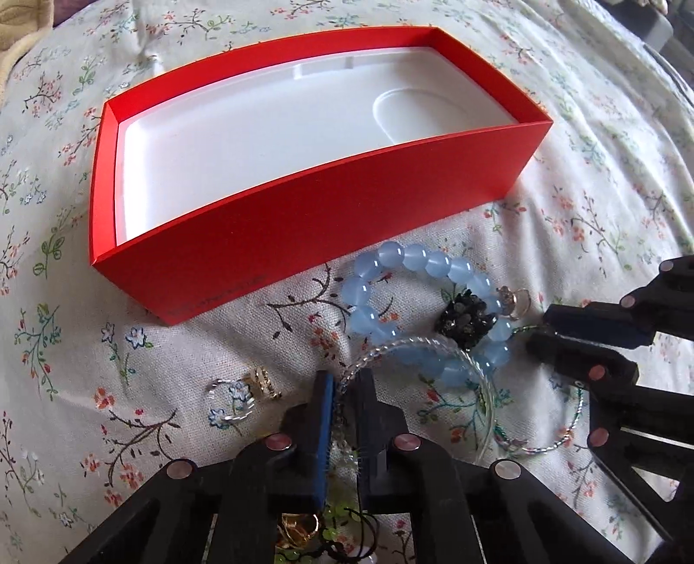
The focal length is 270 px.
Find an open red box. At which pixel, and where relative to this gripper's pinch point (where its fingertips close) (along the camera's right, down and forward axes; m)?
[304, 243], offset (-0.015, -0.052, -0.020)

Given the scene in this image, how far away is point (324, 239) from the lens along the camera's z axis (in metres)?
0.11

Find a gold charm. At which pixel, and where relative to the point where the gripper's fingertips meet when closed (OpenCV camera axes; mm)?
(265, 383), offset (-31, 0, -15)

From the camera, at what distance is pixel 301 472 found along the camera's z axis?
0.07m

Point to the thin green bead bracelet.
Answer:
(560, 442)

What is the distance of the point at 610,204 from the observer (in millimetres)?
161

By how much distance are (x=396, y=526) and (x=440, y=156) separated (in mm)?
138

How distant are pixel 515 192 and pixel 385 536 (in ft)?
0.59

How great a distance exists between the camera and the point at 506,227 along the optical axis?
148mm

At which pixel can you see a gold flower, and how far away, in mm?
(304,533), 95 mm

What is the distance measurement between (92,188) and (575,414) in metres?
0.22

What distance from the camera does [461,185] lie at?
0.12 metres

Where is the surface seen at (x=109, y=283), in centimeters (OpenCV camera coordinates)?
(-11.1, -0.4, 11.7)

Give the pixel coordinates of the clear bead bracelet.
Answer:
(434, 345)

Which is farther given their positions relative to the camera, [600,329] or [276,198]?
[600,329]

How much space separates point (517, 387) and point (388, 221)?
93mm

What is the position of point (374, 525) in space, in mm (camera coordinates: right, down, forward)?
(11, 91, 100)

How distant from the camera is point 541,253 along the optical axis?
14.3 cm

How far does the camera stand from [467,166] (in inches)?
4.36

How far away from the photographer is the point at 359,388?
10.4cm

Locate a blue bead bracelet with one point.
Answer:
[416, 256]

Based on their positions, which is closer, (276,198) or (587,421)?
(276,198)
